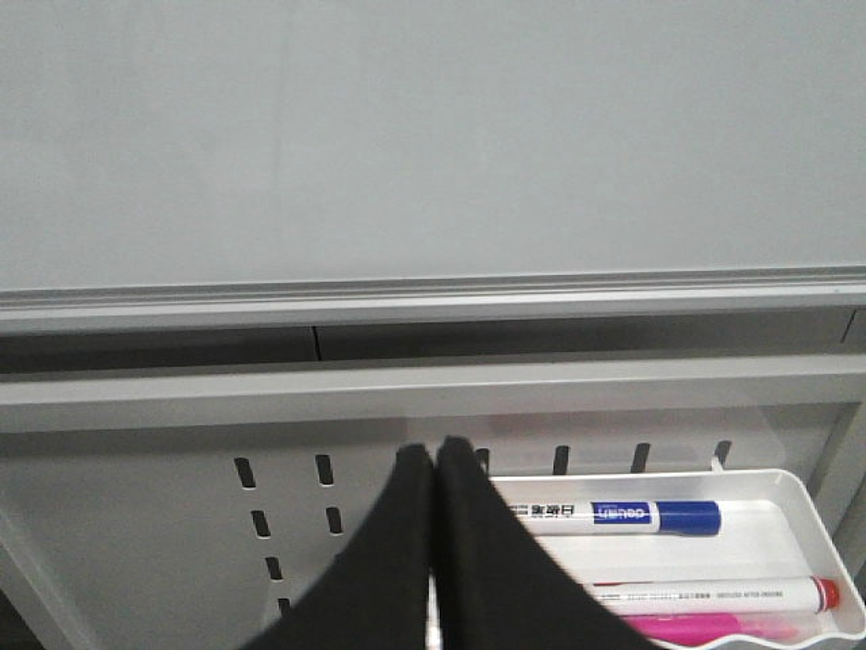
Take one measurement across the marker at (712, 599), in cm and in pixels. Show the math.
True span ≈ 1.4 cm
Edge pixels: (712, 580), (712, 612)
Span in pixels = 612 − 580 = 32 px
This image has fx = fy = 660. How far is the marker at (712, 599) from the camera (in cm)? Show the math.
Depth = focal length × true span ÷ span in pixels = 660 × 1.4 ÷ 32 = 28.9 cm
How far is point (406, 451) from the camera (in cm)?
10.8
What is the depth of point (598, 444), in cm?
34.0
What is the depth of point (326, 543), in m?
0.377
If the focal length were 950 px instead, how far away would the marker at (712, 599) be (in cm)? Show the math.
Depth = focal length × true span ÷ span in pixels = 950 × 1.4 ÷ 32 = 41.6 cm
